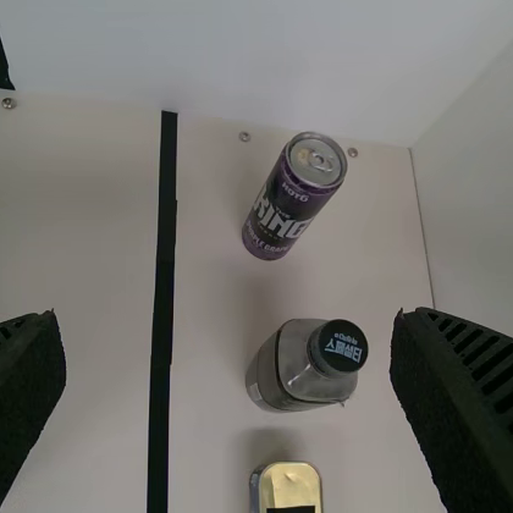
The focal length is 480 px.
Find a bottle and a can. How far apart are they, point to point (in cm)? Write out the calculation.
Bottle: pixel (308, 363), depth: about 34.4 cm
Can: pixel (308, 174), depth: about 39.2 cm
Gap across the image: about 14.7 cm
Depth gap = 39.2 - 34.4 = 4.8 cm
Distance = sqrt(gap across the image^2 + depth gap^2) = sqrt(14.7^2 + 4.8^2) = 15.5 cm
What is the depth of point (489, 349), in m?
0.092
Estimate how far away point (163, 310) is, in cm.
47.5
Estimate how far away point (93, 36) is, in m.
0.453
